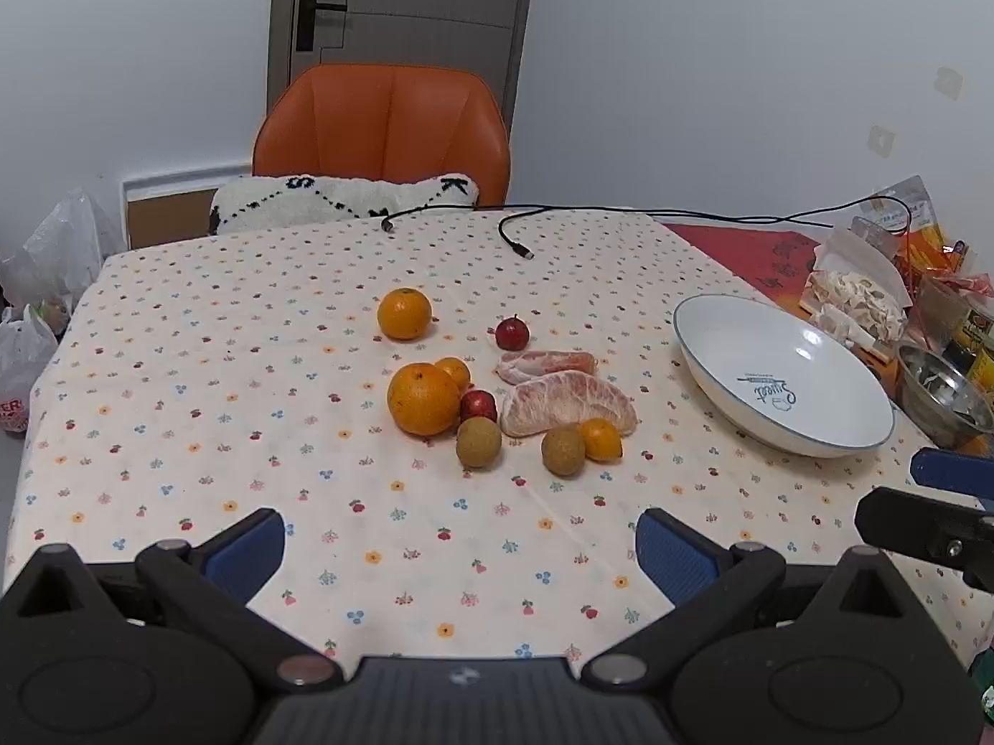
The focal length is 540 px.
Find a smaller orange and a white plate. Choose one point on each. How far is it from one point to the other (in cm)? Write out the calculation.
Smaller orange: pixel (601, 437), depth ≈ 30.4 cm
White plate: pixel (781, 378), depth ≈ 40.8 cm
Gap across the image ≈ 19.9 cm
Depth gap = 40.8 - 30.4 = 10.4 cm
Straight-line distance = √(gap across the image² + depth gap²) = √(19.9² + 10.4²) = 22.5 cm
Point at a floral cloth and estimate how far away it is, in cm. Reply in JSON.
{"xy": [214, 382], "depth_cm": 32.6}
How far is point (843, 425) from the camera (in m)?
0.36
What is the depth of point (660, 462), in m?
0.32
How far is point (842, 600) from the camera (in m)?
0.07
